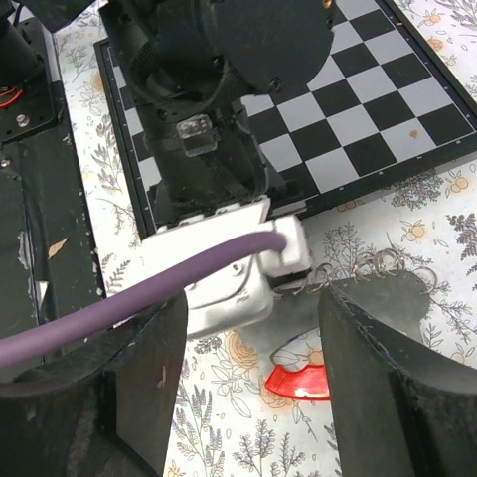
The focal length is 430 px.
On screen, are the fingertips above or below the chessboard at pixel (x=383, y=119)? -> below
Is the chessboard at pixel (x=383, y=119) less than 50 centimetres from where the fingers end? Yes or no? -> yes
